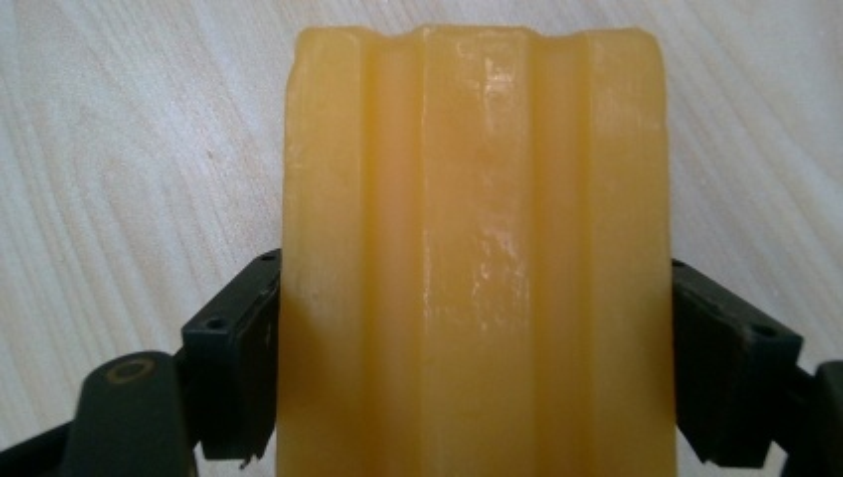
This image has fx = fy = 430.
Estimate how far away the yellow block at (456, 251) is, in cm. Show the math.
Physical size ≈ 6.7 cm
Edges: (283, 251), (669, 251)
Size in the image = 669 − 283 = 386 px
Distance = focal length × physical size ÷ size in the image = 430 × 6.7 ÷ 386 = 7.5 cm
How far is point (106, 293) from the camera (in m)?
0.11
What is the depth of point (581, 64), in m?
0.08
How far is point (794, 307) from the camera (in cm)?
10.7
